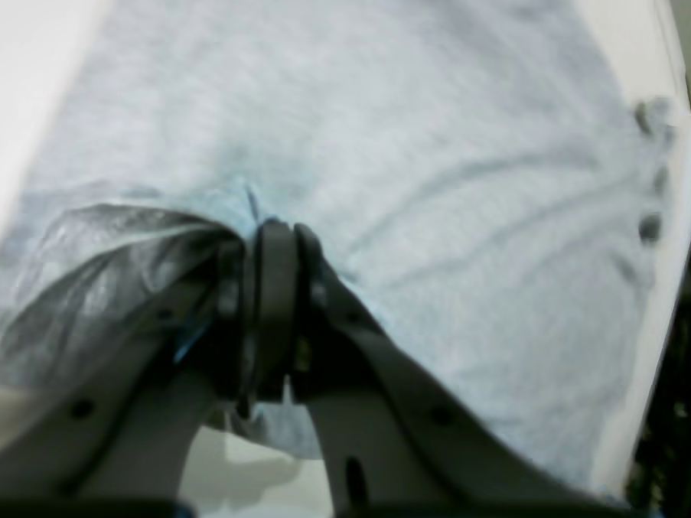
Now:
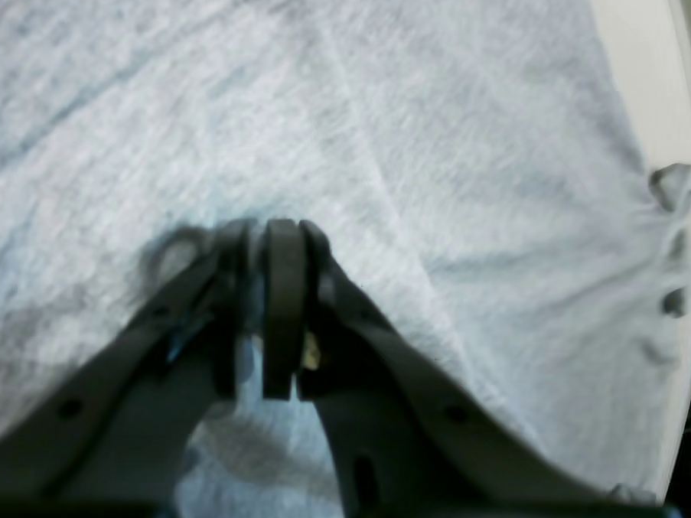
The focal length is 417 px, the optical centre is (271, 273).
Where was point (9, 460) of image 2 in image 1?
on the gripper
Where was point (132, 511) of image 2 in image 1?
on the gripper
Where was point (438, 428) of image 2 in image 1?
on the gripper
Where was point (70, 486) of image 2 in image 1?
on the gripper
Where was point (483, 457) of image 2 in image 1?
on the gripper
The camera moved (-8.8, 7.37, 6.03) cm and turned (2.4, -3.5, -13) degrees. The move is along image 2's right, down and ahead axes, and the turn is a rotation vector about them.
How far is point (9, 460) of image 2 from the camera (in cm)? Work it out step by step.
Same point in image 1: it moves with the camera, so can't triangulate
Depth by eye ≈ 5.2 cm
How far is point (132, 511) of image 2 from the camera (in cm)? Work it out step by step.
Same point in image 1: it moves with the camera, so can't triangulate
Depth by eye ≈ 3.9 cm
